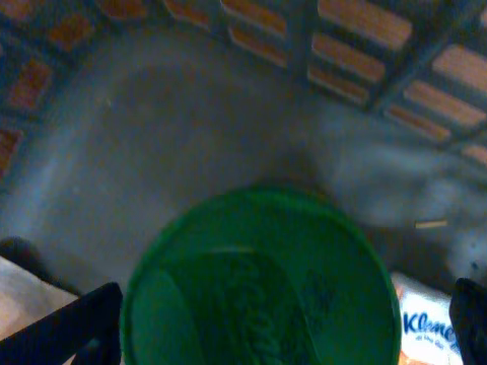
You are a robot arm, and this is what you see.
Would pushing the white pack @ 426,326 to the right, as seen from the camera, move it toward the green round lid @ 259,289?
no
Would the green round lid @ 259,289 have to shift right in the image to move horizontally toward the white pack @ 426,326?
yes
